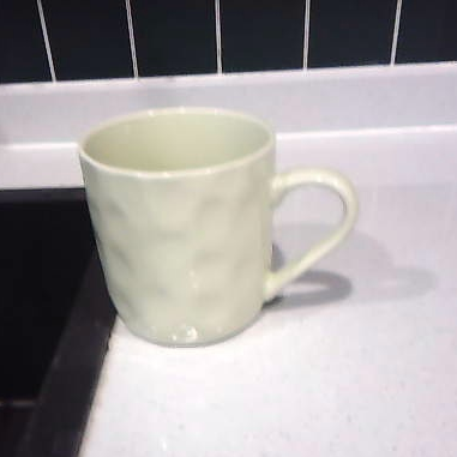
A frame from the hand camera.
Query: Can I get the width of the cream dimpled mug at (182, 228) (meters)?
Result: approx. 0.120 meters
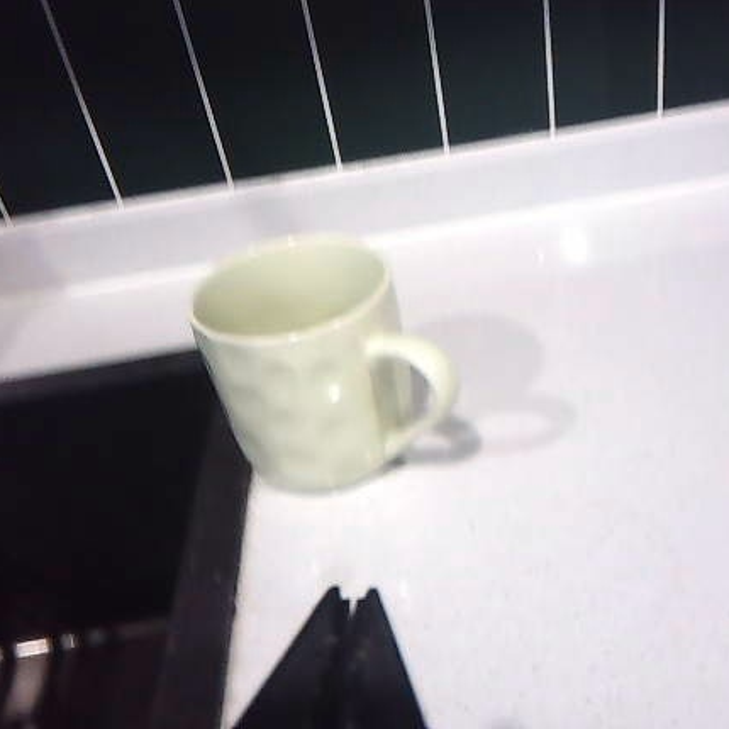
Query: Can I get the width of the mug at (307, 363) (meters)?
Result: approx. 0.086 meters
